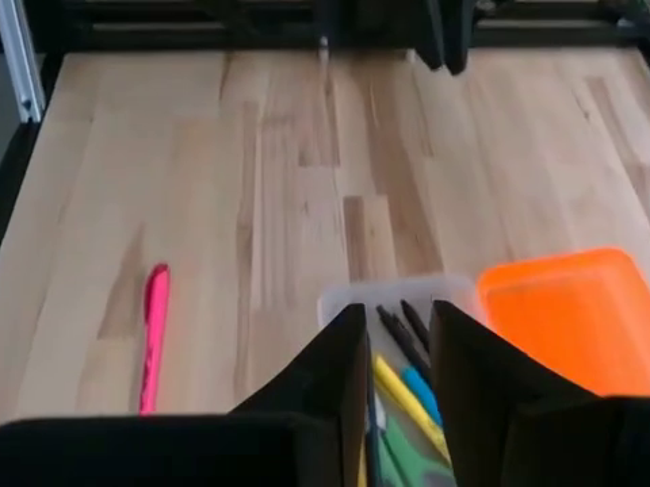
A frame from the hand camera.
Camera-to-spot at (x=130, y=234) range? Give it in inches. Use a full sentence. By my estimate, the spot at (x=130, y=234) is 16.6in from the camera.
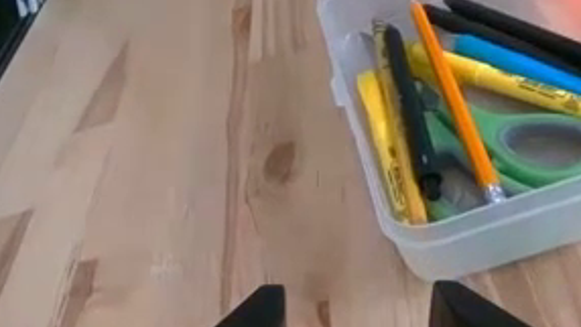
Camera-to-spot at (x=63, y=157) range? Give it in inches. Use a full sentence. By my estimate, the spot at (x=63, y=157) is 16.7in from the camera.
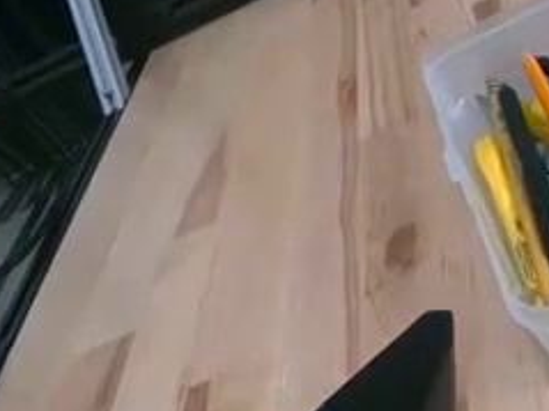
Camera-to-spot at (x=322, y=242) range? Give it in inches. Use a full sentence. By my estimate, the spot at (x=322, y=242) is 15.3in from the camera.
